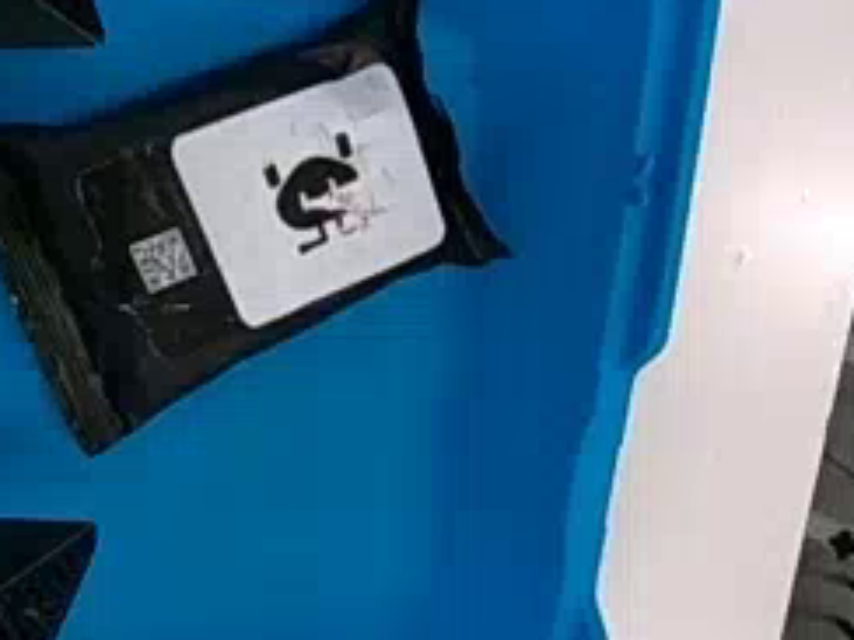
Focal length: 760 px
Based on the image, is the label less than 90 mm across?

Yes.

The label stays put; if you carried the black packet there, would you move it right or left across the image?

right

